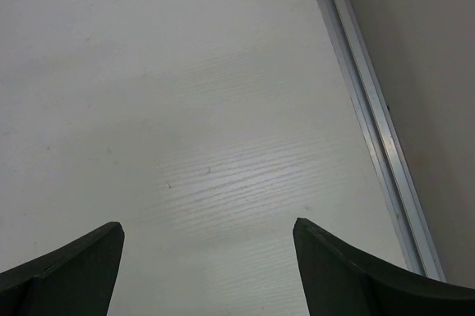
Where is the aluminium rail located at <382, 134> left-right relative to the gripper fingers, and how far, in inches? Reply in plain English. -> The side offset from the fingertips to the aluminium rail located at <382, 134> works out to 6.2in to the right.
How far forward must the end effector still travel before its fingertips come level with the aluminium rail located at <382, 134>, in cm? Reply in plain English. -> Ignoring sideways offset, the aluminium rail located at <382, 134> is ahead of the fingertips along the gripper's pointing direction by 14.8cm.
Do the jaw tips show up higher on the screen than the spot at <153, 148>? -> No.
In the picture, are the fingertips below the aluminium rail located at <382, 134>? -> Yes.
